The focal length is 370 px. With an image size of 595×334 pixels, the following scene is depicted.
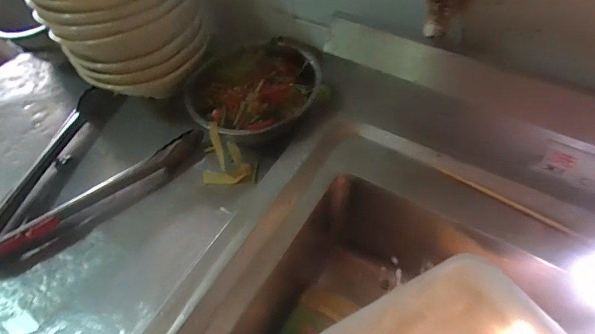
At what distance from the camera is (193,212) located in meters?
0.494

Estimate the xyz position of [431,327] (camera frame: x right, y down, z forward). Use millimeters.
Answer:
(159, 191, 431)

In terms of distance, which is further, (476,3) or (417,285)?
(417,285)

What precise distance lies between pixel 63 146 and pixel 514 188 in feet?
2.094

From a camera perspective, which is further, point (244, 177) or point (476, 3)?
point (244, 177)

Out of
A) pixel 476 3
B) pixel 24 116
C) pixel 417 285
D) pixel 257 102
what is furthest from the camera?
pixel 24 116

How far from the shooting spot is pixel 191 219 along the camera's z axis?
1.604ft

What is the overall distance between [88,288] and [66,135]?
9.75 inches

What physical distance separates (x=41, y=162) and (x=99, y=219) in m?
0.124

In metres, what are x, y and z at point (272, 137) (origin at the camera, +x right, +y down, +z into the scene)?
(-0.037, -0.044, 0.542)

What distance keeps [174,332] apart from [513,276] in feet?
1.300

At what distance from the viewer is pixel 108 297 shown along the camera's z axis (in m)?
0.428

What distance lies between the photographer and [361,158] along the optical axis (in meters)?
0.528

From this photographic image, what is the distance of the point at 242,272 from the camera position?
1.366 feet

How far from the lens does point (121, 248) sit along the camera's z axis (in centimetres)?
46.9

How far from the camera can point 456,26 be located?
1.441ft

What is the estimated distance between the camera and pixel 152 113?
0.611m

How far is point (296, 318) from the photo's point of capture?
544 millimetres

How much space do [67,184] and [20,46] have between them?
0.289 metres

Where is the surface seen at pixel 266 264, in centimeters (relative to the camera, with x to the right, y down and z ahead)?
(-3.6, 11.3, 42.4)

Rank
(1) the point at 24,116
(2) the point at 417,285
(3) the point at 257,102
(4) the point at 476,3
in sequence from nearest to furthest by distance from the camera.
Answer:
(4) the point at 476,3, (2) the point at 417,285, (3) the point at 257,102, (1) the point at 24,116

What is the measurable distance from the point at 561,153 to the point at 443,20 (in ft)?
0.628
